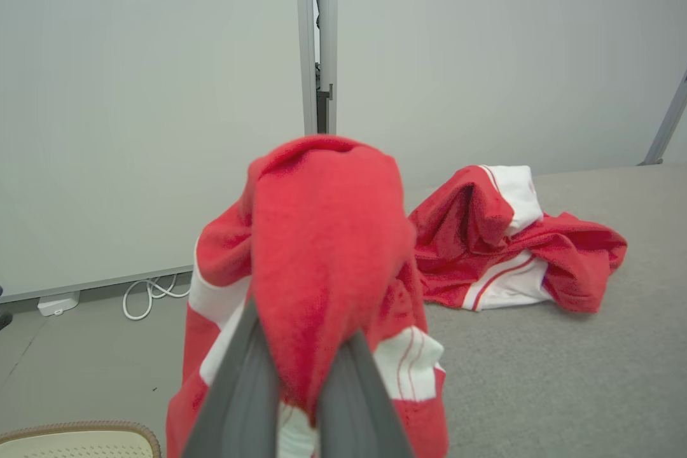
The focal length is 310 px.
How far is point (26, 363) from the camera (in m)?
0.691
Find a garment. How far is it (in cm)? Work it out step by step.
Pixel: (505, 255)
Edge pixels: (516, 305), (519, 166)
Size in pixels = √((519 - 516)² + (305 - 166)²) = 139 px
Actual size ≈ 14.0 cm
Distance = focal length × actual size / size in pixels = 310 × 14.0 / 139 = 31.2 cm
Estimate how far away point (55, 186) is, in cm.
66.5
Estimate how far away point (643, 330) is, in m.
0.252
